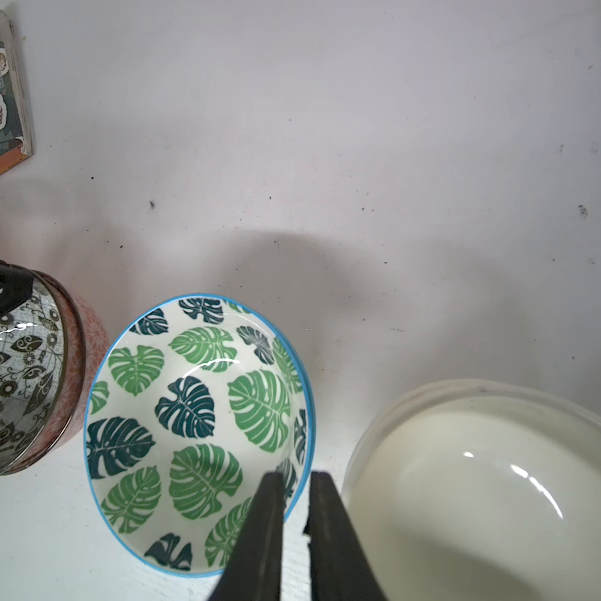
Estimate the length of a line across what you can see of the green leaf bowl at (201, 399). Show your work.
Actual size ≈ 12.6 cm
Edge pixels: (99, 510), (294, 350)
Apparent size = sqrt((294 - 99)^2 + (510 - 350)^2) = 252 px
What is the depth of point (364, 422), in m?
0.21
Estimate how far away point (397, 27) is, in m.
0.25
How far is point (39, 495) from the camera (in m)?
0.26
